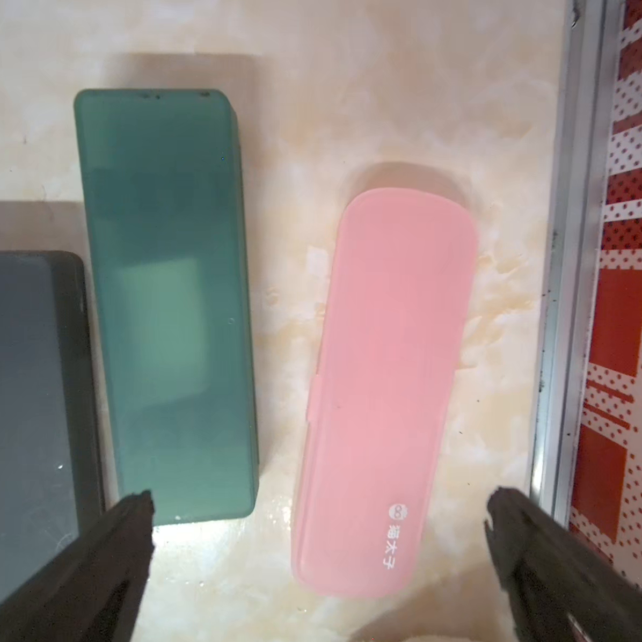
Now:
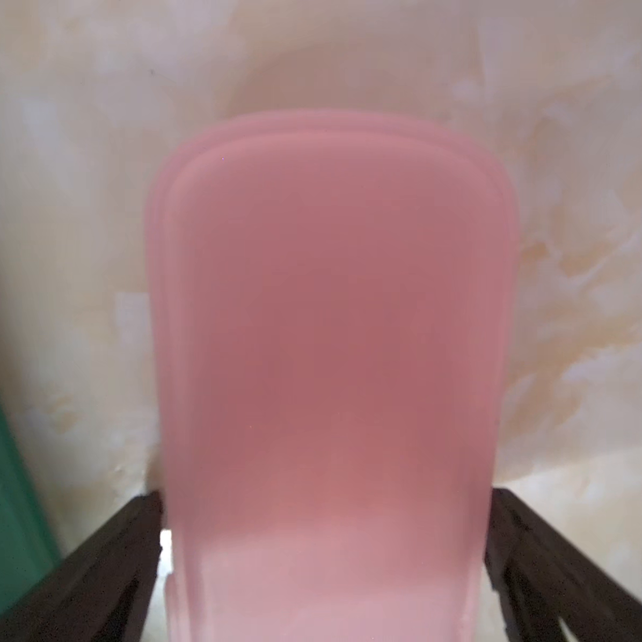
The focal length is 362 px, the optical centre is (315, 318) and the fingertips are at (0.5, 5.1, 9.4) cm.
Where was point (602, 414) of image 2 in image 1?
[511, 341]
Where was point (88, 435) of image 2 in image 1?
[280, 309]
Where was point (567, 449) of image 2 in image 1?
[494, 357]
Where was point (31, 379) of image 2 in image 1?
[263, 279]
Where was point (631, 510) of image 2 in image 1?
[522, 395]
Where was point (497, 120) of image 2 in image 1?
[475, 202]
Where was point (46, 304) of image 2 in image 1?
[279, 247]
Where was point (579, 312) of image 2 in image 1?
[503, 290]
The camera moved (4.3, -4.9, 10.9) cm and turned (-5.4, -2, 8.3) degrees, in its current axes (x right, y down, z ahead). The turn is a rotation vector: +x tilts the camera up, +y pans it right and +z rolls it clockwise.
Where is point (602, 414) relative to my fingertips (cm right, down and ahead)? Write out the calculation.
Match in image 1: (511, 341)
Lens distortion: small
With the camera's turn undone = (511, 341) rotated by (5.4, 2, -8.3) degrees = (527, 277)
Shift in y = 277 − 414 = -137 px
Pixels from centre = 277 − 318 = -41 px
Depth = (focal length × move down − pixels from centre × move ahead) ÷ shift = (362 × (-4.9) − (-41) × 10.9) ÷ (-137) = (-1773.8 − (-446.9)) ÷ (-137) = -1326.9 ÷ (-137) = 9.7 cm
Right of the camera ≈ 7.7 cm
Down from the camera ≈ 2.4 cm
Offset = (right, down, depth) − fingertips = (7.7, 2.4, 9.7) − (0.5, 5.1, 9.4) = (7.2, -2.7, 0.3) cm
Would closing now pinch that exact spot? no
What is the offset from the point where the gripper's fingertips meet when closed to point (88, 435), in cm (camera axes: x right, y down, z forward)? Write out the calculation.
Match in image 1: (280, 309)
Lens distortion: small
With the camera's turn undone = (280, 309) rotated by (5.4, 2, -8.3) degrees = (289, 279)
Shift in x = 289 − 88 = 201 px
Pixels from centre = 289 − 315 = -26 px
Depth = (focal length × move right − pixels from centre × move ahead) ÷ shift = (362 × 4.3 − (-26) × 10.9) ÷ 201 = (1556.6 − (-283.4)) ÷ 201 = 1840 ÷ 201 = 9.2 cm
Right of the camera ≈ -5.8 cm
Down from the camera ≈ 2.8 cm
Offset = (right, down, depth) − fingertips = (-5.8, 2.8, 9.2) − (0.5, 5.1, 9.4) = (-6.3, -2.3, -0.2) cm
Would closing now pinch that exact spot? no
